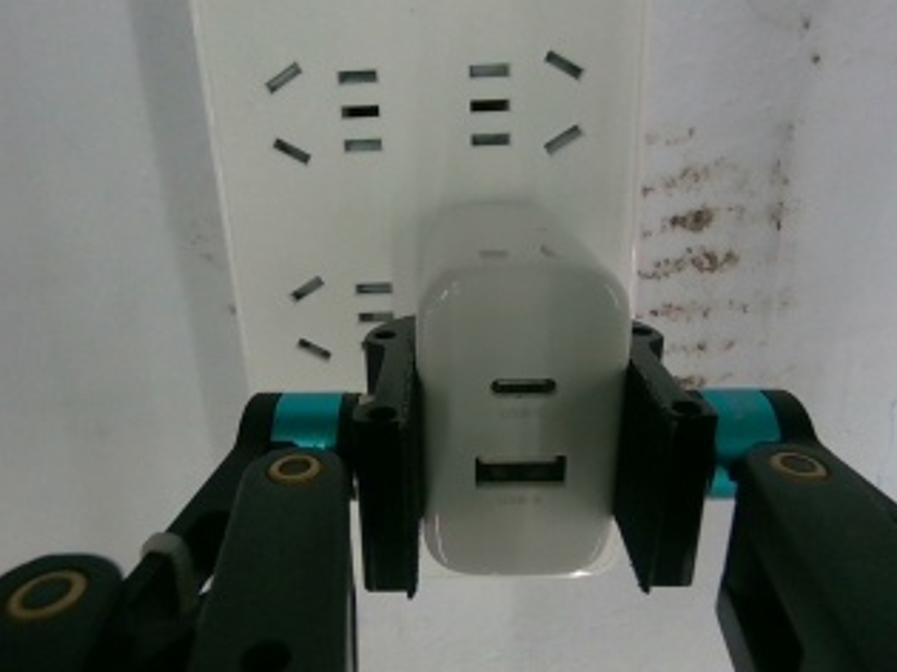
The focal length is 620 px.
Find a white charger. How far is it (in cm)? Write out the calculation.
Position in the image: (525, 323)
Edge pixels: (422, 388), (622, 388)
Size in the image = 622 - 422 = 200 px
Physical size ≈ 2.8 cm
Depth = focal length × physical size / size in the image = 620 × 2.8 / 200 = 8.7 cm
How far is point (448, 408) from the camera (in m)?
0.087
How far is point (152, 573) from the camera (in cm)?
6.2
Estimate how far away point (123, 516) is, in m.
0.185
